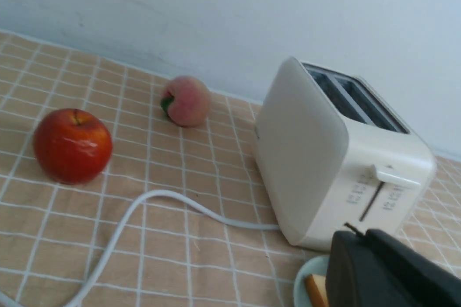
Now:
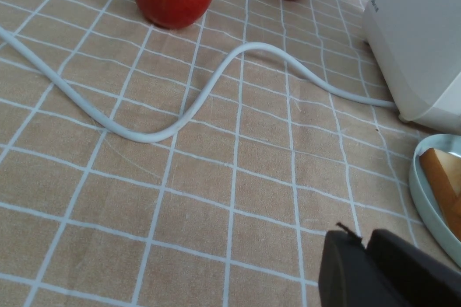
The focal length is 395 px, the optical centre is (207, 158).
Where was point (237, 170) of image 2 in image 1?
out of view
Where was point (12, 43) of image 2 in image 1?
out of view
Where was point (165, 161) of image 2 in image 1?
out of view
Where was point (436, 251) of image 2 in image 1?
out of view
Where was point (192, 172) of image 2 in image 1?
out of view
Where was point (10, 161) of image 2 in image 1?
out of view
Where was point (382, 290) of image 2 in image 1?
on the gripper
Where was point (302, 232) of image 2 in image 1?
out of view
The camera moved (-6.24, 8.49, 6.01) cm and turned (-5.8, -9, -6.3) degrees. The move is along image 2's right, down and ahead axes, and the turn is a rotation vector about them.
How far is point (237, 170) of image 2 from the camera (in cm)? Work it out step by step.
Match in image 1: out of view, so can't triangulate
Depth ≈ 27.6 cm
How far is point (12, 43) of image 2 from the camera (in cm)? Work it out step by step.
Match in image 1: out of view, so can't triangulate
Depth ≈ 27.9 cm
